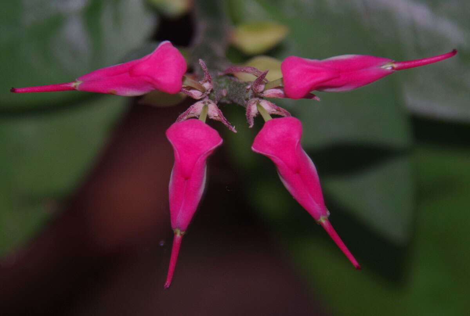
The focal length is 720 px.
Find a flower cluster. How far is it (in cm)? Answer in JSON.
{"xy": [254, 103], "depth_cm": 7.2}
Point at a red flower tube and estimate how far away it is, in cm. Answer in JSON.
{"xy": [341, 72], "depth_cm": 6.9}
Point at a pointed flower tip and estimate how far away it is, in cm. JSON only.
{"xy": [422, 61], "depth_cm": 6.7}
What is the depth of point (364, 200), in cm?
10.6
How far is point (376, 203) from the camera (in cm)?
10.5
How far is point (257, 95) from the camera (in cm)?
7.2
